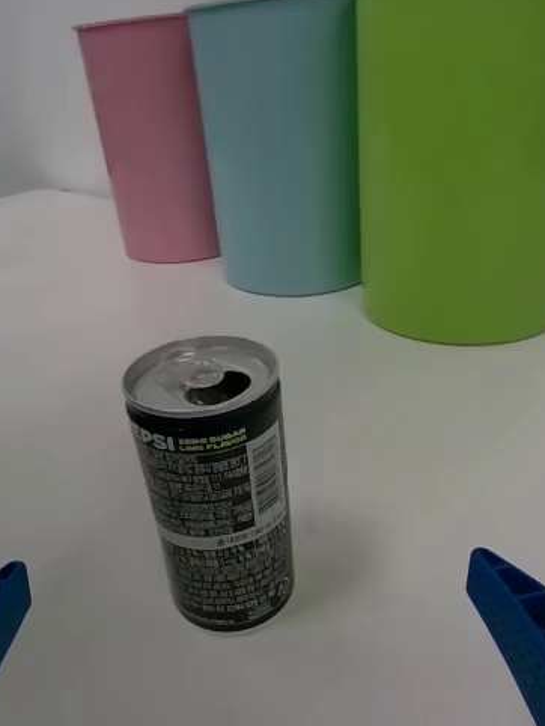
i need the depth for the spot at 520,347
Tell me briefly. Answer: Roughly 41.6 cm from the viewpoint.
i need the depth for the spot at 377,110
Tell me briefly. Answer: Roughly 39.2 cm from the viewpoint.
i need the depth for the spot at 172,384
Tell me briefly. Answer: Roughly 19.4 cm from the viewpoint.
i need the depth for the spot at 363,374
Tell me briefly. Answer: Roughly 39.7 cm from the viewpoint.
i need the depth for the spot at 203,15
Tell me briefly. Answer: Roughly 44.6 cm from the viewpoint.
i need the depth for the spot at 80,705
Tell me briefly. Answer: Roughly 19.8 cm from the viewpoint.
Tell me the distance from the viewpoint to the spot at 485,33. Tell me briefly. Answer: Around 33.4 cm.
